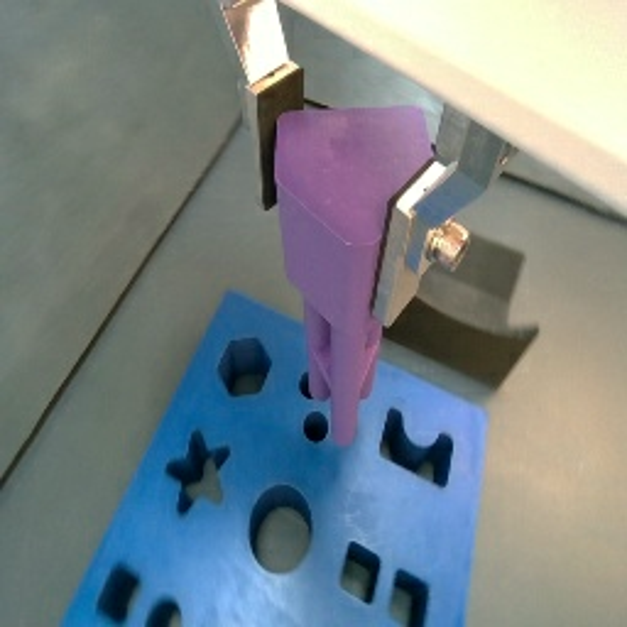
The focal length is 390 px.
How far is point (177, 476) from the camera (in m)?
0.290
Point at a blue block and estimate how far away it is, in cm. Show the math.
Location: (395, 508)
Edge pixels: (145, 456), (463, 604)
Span in pixels = sqrt((463 - 145)**2 + (604 - 456)**2) = 351 px
Actual span ~ 22.6 cm
Distance from the camera = focal length * actual span / span in pixels = 390 * 22.6 / 351 = 25.1 cm
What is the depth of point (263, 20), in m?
0.137
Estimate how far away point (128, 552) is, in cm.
24.8
